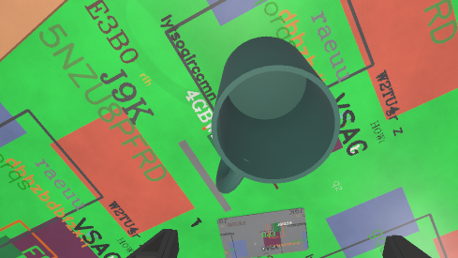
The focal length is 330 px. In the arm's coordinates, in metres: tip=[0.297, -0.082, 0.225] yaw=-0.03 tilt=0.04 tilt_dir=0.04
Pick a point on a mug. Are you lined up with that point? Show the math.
Mug: pixel (272, 115)
Spot straight below the gripper: (261, 98)
Error right in the picture ≈ 0.009 m
Error up in the picture ≈ -0.016 m
Picture right, in the arm's axes = (cos(yaw), sin(yaw)) = (cos(-0.03), sin(-0.03)) = (1.000, -0.030)
Picture up, in the arm's axes = (-sin(yaw), cos(yaw)) = (0.030, 1.000)
Move = error right * picture right + error up * picture up = 0.009 * (1.000, -0.030) + (-0.016) * (0.030, 1.000) = (0.009, -0.016) m
New position = tip + move = (0.297, -0.082) + (0.009, -0.016) = (0.306, -0.098) m
Length of the move = sqrt(0.009^2 + (-0.016)^2) = 0.018 m
Lined up (within 0.02 m)? 0.018 < 0.02, so yes
